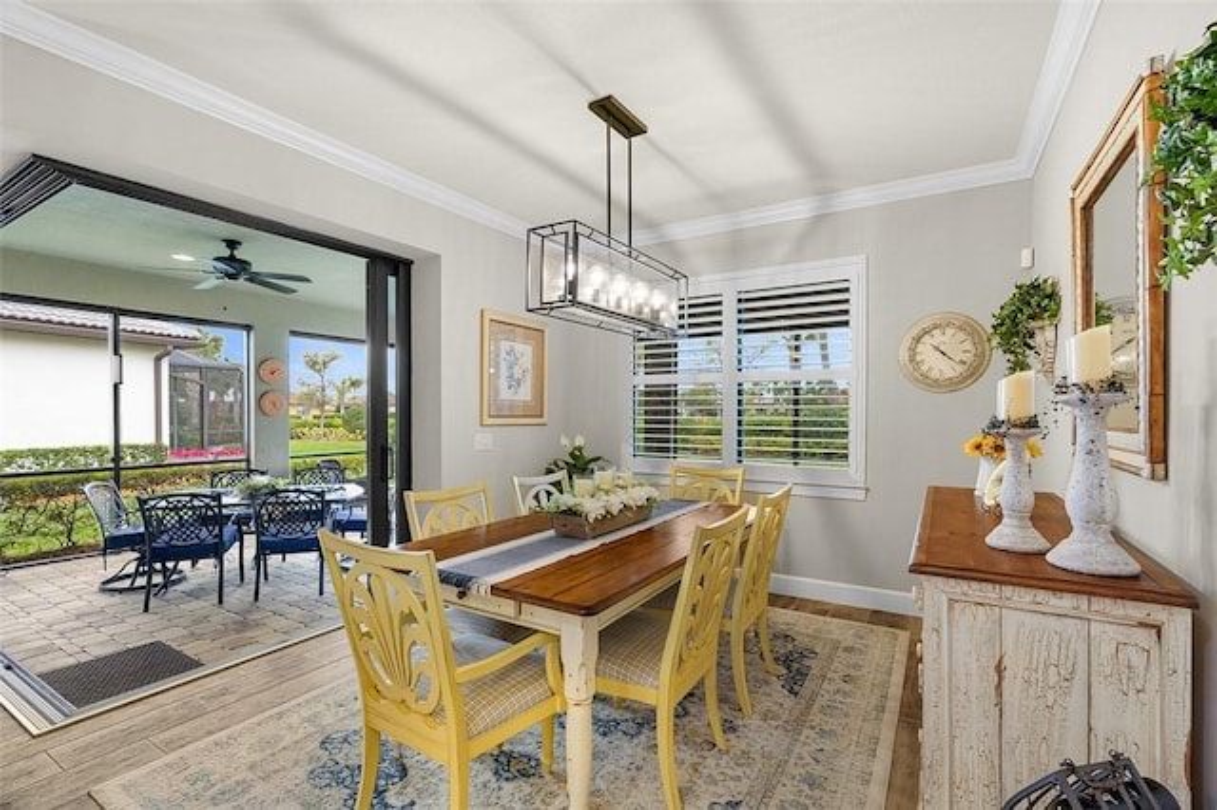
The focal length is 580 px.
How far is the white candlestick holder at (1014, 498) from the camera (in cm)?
160.6
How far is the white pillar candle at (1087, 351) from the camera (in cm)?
135.7
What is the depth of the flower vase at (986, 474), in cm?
251.6
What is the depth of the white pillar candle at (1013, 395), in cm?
174.7
